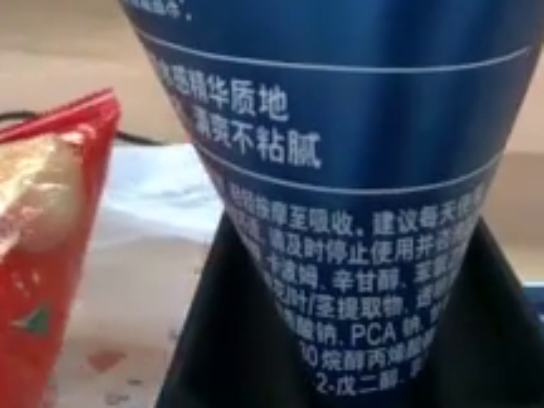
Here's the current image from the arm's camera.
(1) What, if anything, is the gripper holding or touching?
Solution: The gripper appears to be holding a blue tube with white printed text.
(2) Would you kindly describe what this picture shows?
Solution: The picture shows a close view of a dark blue tube printed with white Chinese text in front of black gripper parts, with a shiny red package to the left and a pale surface behind.
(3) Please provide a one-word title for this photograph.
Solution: Skincare
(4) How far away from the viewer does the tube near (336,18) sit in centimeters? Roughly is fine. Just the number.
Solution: 6
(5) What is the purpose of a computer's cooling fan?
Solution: A cooling fan moves air through the computer to keep its components from overheating.
